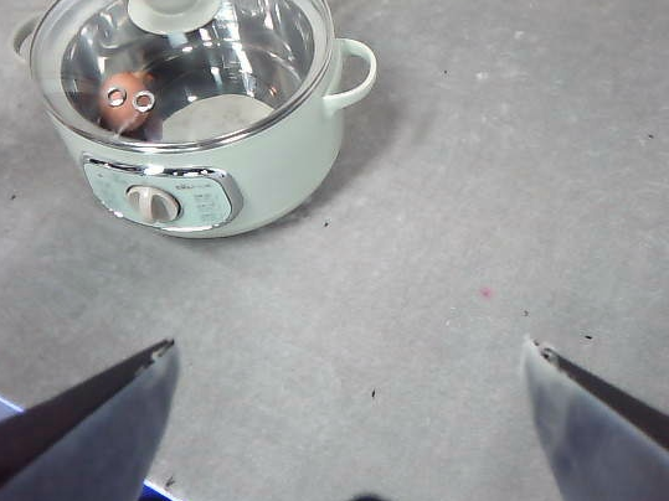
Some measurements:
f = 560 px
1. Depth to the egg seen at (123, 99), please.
19.8 inches.
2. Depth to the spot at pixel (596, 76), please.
23.6 inches.
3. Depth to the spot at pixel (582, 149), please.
21.7 inches.
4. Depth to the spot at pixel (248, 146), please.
16.2 inches.
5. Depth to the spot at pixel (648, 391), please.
17.0 inches.
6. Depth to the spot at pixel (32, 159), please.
22.3 inches.
